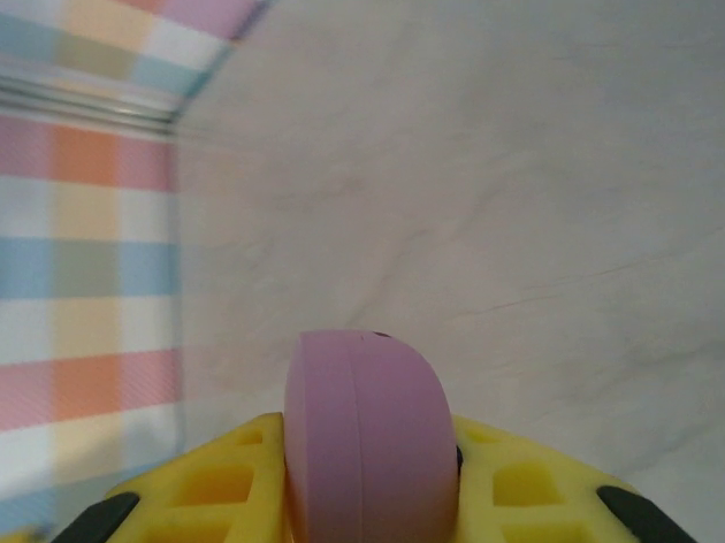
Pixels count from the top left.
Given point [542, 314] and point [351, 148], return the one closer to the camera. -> point [542, 314]
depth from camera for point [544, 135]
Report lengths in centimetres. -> approximately 22.4 cm
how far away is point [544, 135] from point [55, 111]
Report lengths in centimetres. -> approximately 71.9 cm
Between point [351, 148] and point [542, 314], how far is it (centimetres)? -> approximately 19.4 cm
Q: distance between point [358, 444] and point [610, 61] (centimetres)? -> approximately 21.1 cm
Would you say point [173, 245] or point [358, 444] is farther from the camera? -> point [173, 245]
